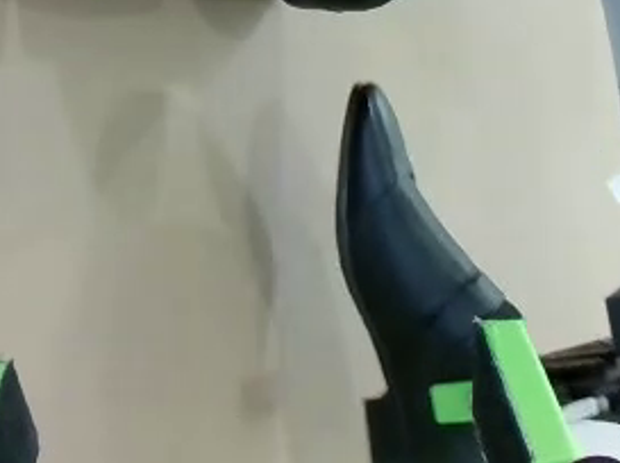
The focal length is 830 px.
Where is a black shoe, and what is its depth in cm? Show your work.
Location: (421, 291)
Opposite edges: (356, 301), (488, 279)
Size in pixels = √((488 − 356)² + (301 − 279)²) = 134 px
Actual size ≈ 8.2 cm
Distance from the camera = focal length × actual size ÷ size in pixels = 830 × 8.2 ÷ 134 = 50.8 cm
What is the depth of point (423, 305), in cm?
46.7
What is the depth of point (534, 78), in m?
0.894
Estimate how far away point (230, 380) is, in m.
0.519
